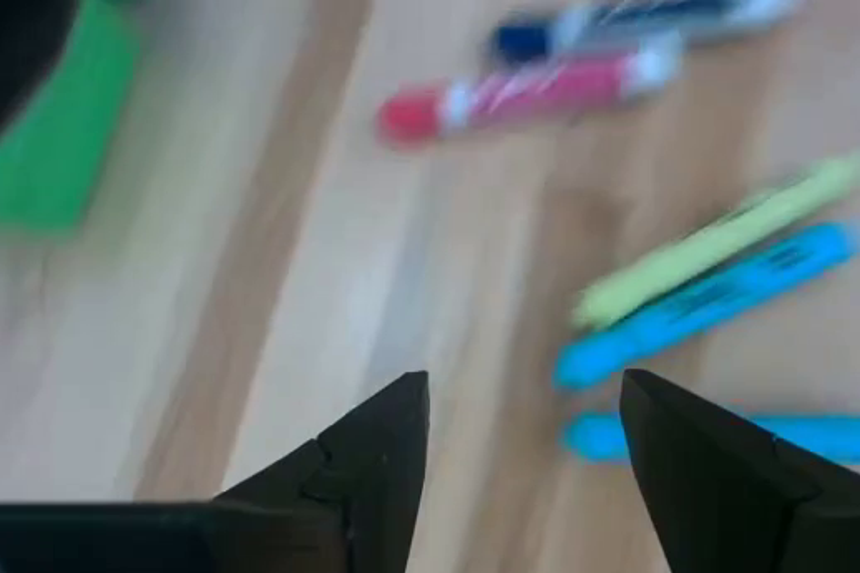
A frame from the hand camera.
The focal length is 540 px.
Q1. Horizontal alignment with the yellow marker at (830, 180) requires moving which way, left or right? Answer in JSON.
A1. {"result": "right"}

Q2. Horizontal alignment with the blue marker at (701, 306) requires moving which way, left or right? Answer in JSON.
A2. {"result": "right"}

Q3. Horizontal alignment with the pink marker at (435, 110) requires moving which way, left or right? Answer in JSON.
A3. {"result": "left"}

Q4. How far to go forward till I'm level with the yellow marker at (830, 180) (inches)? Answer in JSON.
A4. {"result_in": 4.6}

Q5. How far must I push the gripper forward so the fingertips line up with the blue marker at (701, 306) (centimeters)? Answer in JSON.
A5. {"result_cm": 9.6}

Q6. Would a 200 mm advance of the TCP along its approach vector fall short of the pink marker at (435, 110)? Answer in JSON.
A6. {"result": false}

